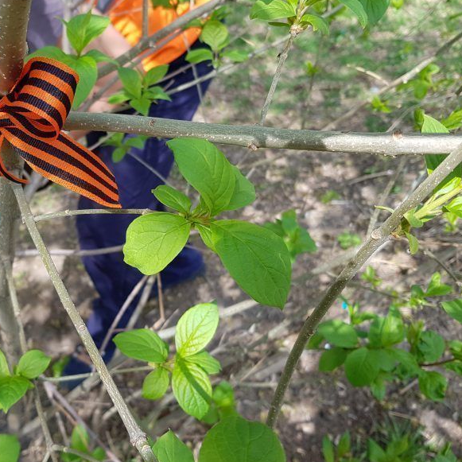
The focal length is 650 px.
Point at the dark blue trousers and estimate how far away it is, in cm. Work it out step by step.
Pixel: (137, 198)
Edges: (95, 342), (184, 58)
Size in pixels = sqrt((184 - 95)^2 + (342 - 58)^2) = 298 px
True size ≈ 57.1 cm
Distance = focal length * true size / size in pixels = 650 * 57.1 / 298 = 124.5 cm
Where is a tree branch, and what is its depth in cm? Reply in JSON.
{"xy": [92, 347], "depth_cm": 49.3}
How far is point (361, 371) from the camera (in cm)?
69.2
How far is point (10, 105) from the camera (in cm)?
50.6
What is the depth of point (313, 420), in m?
1.163
